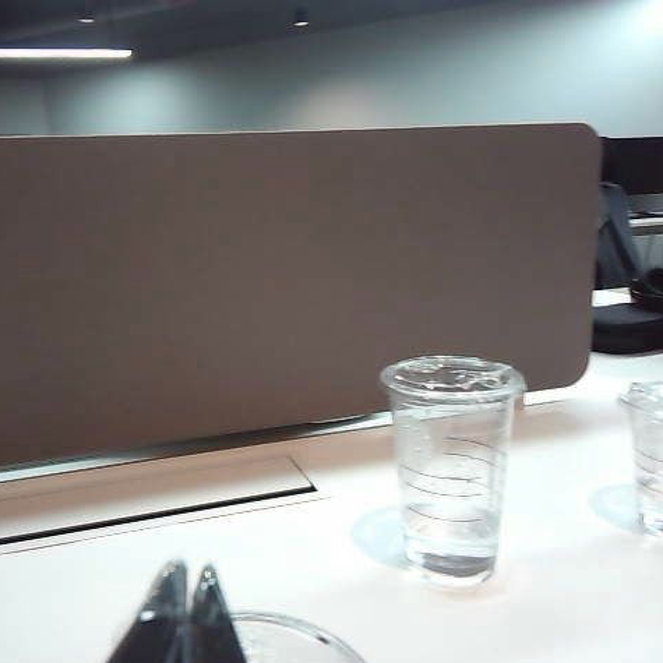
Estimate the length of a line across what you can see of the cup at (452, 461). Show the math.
Real span: about 16.7 cm
Endpoints: (452, 356), (452, 585)
Apparent span = 585 - 356 = 229 px
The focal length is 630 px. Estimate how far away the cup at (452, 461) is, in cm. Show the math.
Depth = focal length * real span / apparent span = 630 * 16.7 / 229 = 45.9 cm
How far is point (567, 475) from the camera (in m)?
0.627
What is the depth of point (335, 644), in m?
0.403
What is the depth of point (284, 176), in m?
0.672
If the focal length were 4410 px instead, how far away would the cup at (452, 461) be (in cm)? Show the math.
Depth = focal length * real span / apparent span = 4410 * 16.7 / 229 = 321.6 cm
